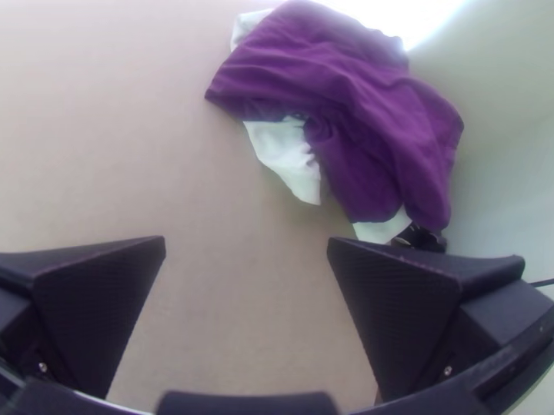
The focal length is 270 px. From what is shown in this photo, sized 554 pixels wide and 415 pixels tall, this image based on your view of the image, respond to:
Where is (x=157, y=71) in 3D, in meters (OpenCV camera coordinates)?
(-0.128, -0.146, 0.237)

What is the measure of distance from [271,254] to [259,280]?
27 millimetres

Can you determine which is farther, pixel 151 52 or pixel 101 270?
pixel 151 52

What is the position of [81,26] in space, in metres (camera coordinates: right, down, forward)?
(-0.246, -0.227, 0.207)

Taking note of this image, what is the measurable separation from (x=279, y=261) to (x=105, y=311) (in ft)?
0.64

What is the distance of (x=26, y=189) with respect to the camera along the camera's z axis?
0.541 ft

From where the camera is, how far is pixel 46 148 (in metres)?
0.18

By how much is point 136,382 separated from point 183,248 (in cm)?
13.9

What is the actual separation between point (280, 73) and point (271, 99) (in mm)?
27

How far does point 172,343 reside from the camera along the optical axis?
0.20m

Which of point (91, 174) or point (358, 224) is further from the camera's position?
point (358, 224)

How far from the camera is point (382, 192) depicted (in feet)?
0.78

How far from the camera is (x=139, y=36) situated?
0.775 ft

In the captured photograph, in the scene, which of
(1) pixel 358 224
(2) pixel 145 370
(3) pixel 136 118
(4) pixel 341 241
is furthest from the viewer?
(1) pixel 358 224

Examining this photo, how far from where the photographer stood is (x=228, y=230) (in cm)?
23.6

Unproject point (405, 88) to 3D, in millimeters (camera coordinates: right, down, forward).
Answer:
(145, -124, 244)

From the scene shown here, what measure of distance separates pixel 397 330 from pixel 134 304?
3.33 inches

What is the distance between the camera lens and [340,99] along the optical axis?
213 mm

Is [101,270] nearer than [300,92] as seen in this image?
Yes

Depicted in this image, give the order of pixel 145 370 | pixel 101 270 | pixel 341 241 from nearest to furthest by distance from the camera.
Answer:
pixel 101 270 → pixel 341 241 → pixel 145 370

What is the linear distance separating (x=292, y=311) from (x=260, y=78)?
22.4 centimetres

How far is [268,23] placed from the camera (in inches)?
9.59

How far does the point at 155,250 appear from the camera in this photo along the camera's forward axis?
0.307 ft
